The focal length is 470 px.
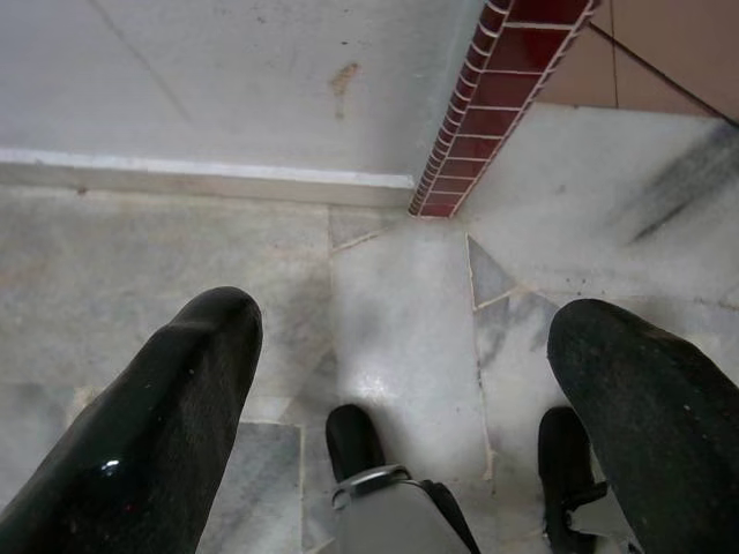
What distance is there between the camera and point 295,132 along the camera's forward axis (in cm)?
53.1

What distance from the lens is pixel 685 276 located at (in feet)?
2.385

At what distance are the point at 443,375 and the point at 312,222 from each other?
0.299 metres

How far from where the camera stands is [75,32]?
408 mm

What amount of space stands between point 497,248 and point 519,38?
421mm

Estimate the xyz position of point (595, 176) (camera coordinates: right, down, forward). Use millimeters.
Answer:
(351, -163, 749)

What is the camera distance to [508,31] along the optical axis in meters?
0.317

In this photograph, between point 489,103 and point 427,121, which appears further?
point 427,121

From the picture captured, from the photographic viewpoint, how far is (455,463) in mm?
652

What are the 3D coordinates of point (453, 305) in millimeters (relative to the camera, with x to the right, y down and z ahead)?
(114, 41, 696)

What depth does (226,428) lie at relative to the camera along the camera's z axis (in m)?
0.083

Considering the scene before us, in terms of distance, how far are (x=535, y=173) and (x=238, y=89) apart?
0.479 meters

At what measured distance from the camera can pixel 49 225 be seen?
0.690 metres

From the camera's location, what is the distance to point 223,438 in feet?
0.266

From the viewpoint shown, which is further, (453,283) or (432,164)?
(453,283)

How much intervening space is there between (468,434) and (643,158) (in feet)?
1.726

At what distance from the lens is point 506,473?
652mm

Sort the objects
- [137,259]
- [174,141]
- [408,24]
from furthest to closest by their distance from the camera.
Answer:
[137,259]
[174,141]
[408,24]

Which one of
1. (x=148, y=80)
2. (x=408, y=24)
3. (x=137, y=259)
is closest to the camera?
(x=408, y=24)

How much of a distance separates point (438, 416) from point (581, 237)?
0.353 metres

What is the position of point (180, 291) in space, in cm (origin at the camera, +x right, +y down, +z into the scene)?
(-28.4, 2.0, 68.1)

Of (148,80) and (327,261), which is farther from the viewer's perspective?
(327,261)

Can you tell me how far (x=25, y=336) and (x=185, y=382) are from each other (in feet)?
2.491
